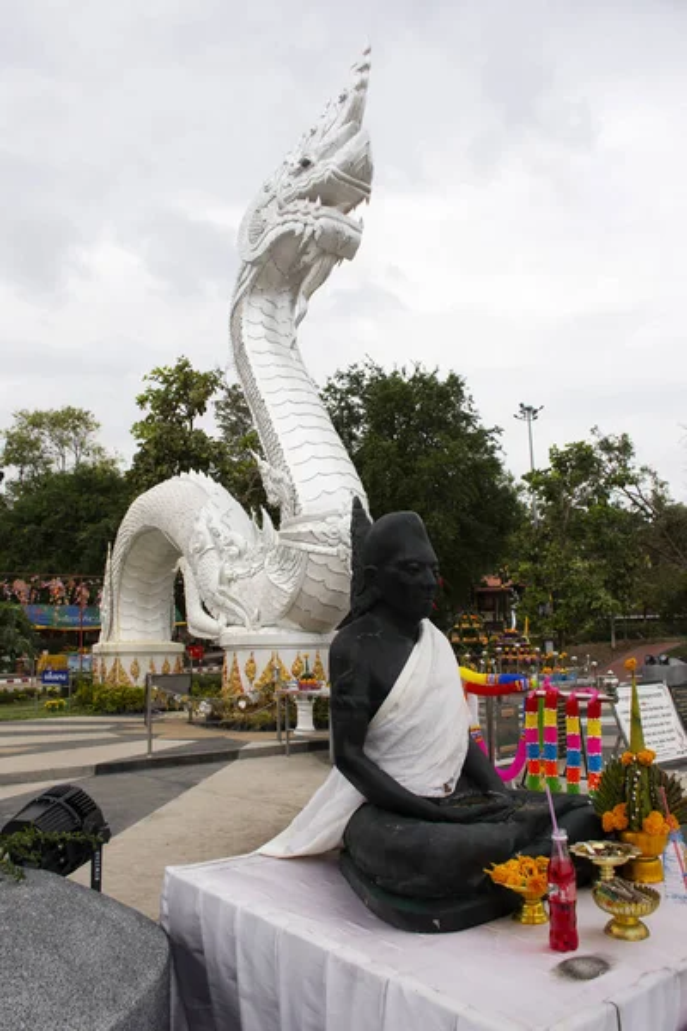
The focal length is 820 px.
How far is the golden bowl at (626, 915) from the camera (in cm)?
217.2
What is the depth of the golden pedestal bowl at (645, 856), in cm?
258.8
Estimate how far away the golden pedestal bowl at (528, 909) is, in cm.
230.9
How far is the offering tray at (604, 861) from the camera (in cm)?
239.5
